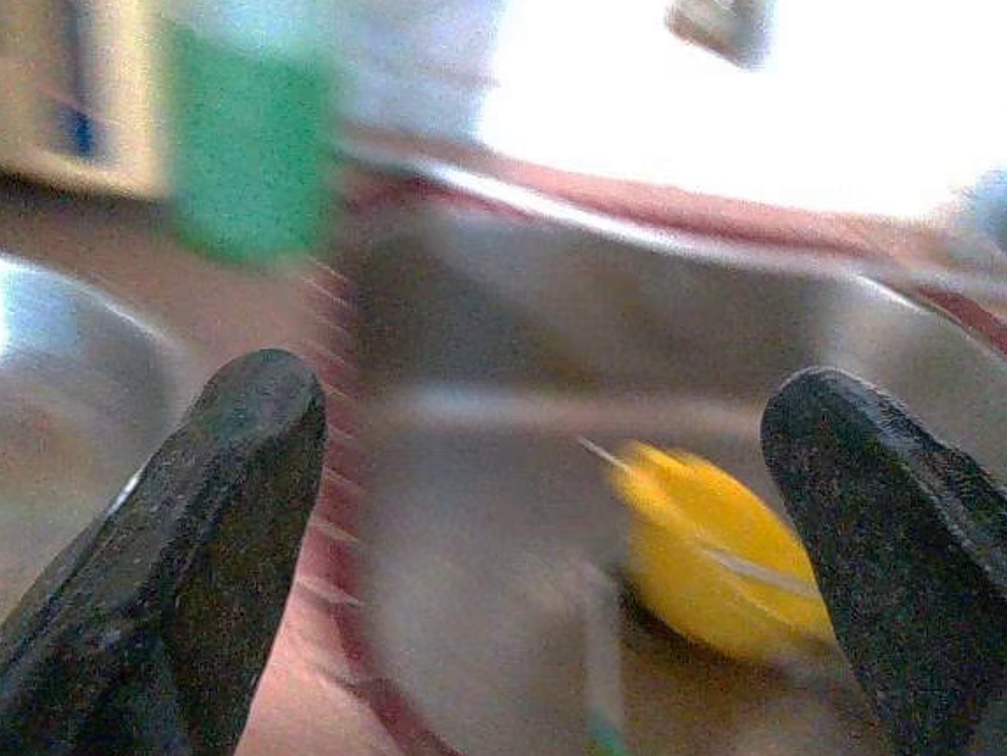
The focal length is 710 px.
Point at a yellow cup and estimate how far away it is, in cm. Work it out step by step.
Position in the image: (707, 548)
Opposite edges: (689, 455), (747, 663)
Size in pixels = sqrt((747 - 689)**2 + (663 - 455)**2) = 216 px
Actual size ~ 10.6 cm
Depth = focal length * actual size / size in pixels = 710 * 10.6 / 216 = 34.8 cm
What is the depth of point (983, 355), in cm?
42.4
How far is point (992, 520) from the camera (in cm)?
6.6
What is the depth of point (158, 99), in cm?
24.0
